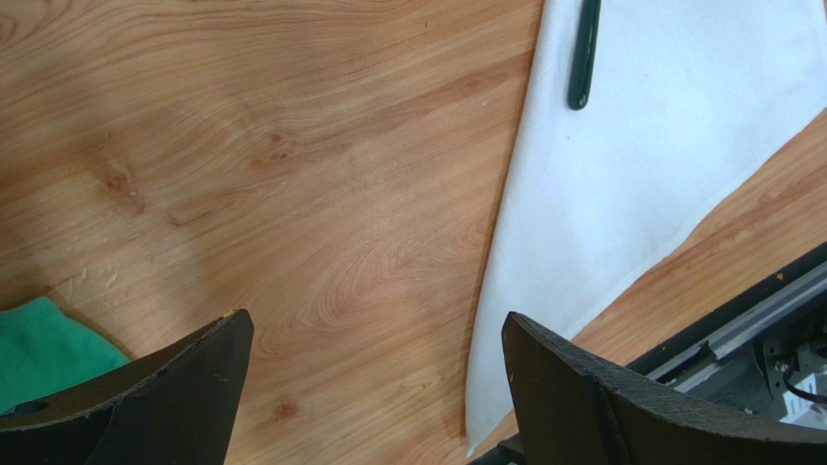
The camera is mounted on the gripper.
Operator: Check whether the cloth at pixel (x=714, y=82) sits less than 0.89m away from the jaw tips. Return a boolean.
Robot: true
